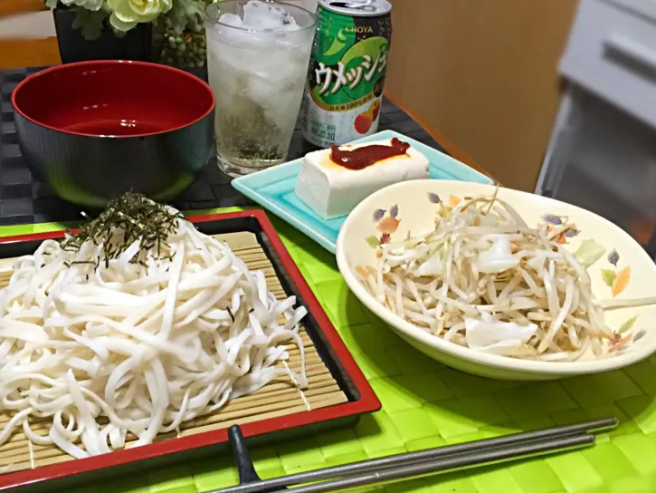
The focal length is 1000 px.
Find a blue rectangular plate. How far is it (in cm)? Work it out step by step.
Position in the image: (314, 225)
Endpoints: (243, 194), (491, 179)
Size in pixels = sqrt((491 - 243)^2 + (194 - 179)^2) = 248 px
Actual size ≈ 17.9 cm
Distance from the camera = focal length * actual size / size in pixels = 1000 * 17.9 / 248 = 72.2 cm
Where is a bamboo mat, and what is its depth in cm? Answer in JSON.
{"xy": [220, 419], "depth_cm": 52.6}
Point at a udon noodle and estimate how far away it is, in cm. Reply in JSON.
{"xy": [127, 340], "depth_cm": 51.5}
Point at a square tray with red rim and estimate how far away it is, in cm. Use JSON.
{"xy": [198, 435], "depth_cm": 50.0}
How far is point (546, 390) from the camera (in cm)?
57.6
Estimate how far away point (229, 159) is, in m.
0.781
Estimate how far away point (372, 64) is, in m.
0.760
